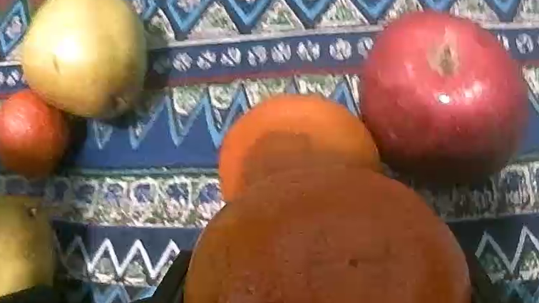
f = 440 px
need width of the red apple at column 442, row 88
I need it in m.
0.065 meters
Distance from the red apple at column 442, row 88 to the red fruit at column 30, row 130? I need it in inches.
7.5 inches
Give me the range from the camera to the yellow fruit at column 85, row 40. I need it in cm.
17.4 centimeters
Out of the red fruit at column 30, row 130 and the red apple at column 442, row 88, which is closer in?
the red apple
